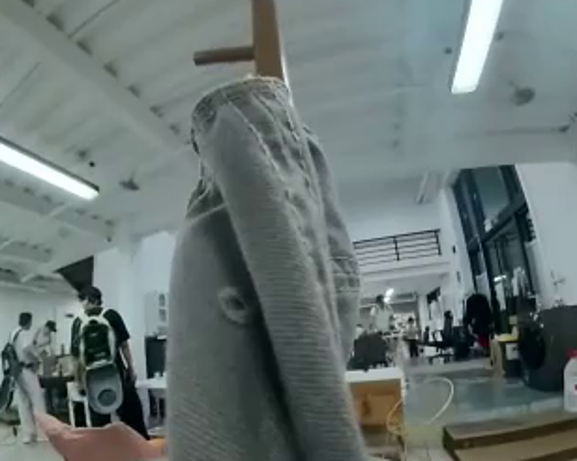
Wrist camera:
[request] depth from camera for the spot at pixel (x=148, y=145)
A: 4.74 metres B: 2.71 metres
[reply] B
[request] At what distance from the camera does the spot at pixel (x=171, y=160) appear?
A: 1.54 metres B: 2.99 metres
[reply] B
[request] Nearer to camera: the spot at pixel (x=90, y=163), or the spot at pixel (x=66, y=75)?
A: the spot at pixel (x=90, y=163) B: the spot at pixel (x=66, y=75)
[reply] B
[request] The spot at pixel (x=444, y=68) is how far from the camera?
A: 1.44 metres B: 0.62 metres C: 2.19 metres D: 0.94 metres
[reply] C
